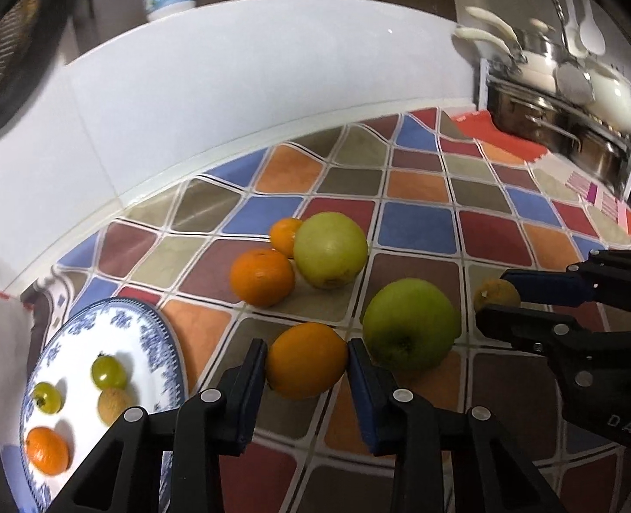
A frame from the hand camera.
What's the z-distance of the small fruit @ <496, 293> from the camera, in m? 0.11 m.
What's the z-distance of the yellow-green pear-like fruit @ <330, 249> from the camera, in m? 0.16 m.
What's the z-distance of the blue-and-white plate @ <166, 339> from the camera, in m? 0.15 m.
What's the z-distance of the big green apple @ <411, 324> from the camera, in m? 0.11 m.
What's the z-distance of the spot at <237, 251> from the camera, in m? 0.23 m.
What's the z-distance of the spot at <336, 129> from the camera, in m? 0.33 m.
